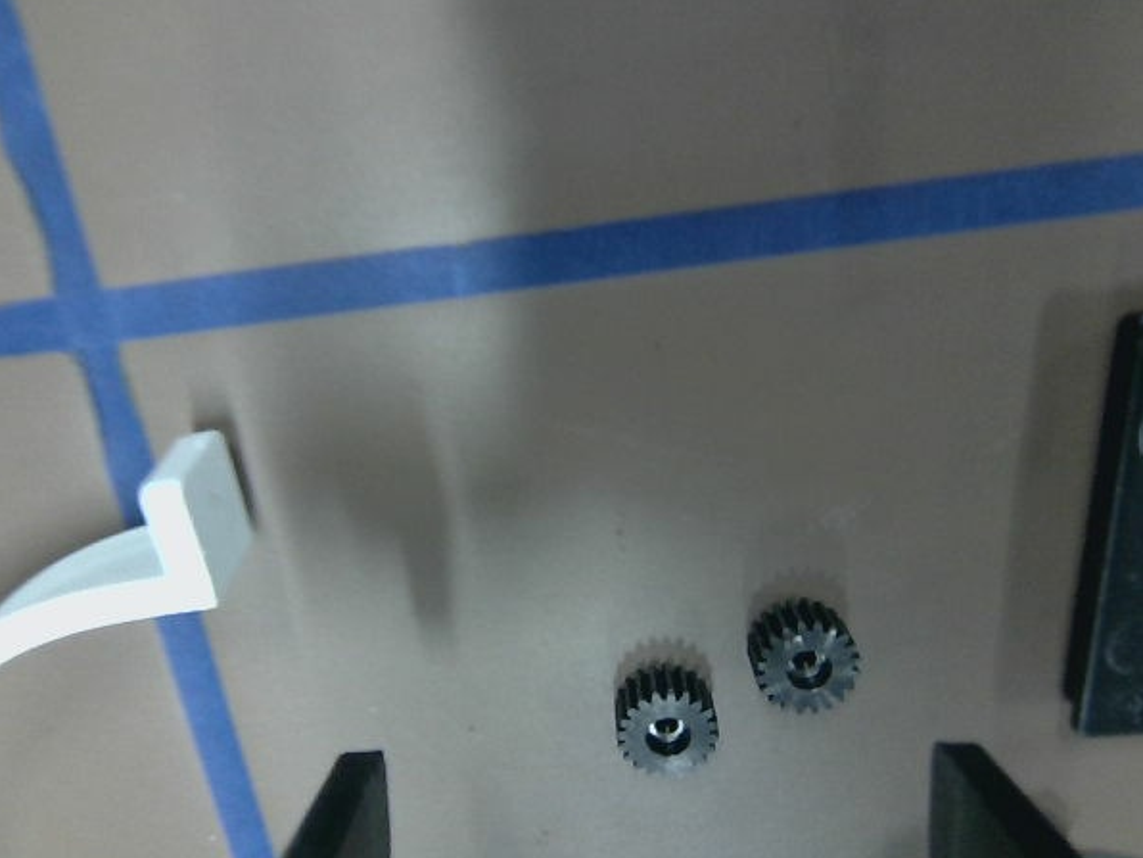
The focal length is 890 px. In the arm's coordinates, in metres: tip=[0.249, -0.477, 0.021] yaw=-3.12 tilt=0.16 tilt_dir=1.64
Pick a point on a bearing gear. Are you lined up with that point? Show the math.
Bearing gear: at (802, 649)
Spot straight below the gripper: (642, 681)
Offset right in the image ≈ 0.032 m
Offset up in the image ≈ 0.010 m
Image right, in the arm's axes = (cos(yaw), sin(yaw)) = (cos(-3.12), sin(-3.12)) = (-1.000, -0.022)
Image up, in the arm's axes = (-sin(yaw), cos(yaw)) = (0.022, -1.000)
Move = offset right × image right + offset up × image up = 0.032 × (-1.000, -0.022) + 0.010 × (0.022, -1.000) = (-0.032, -0.011) m
Goal = tip + move = (0.249, -0.477) + (-0.032, -0.011) = (0.217, -0.488) m
Distance to move = √((-0.032)² + (-0.011)²) = 0.034 m
Lined up (within 0.02 m)? 0.034 ≥ 0.02, so no
